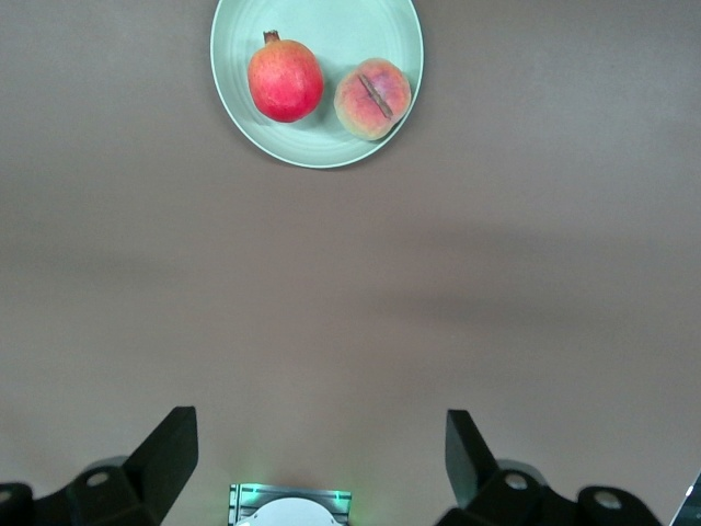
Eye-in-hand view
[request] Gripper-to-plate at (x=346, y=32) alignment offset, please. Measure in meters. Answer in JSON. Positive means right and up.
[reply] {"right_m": 0.006, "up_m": 0.279}
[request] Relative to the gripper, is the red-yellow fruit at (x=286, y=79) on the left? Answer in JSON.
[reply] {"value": true}
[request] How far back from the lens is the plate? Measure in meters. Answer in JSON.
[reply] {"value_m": 0.464}
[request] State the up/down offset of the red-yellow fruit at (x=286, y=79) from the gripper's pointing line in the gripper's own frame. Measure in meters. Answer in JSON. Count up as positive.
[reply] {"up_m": 0.208}
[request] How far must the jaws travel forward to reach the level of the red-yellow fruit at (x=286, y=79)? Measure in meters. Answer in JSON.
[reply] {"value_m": 0.268}
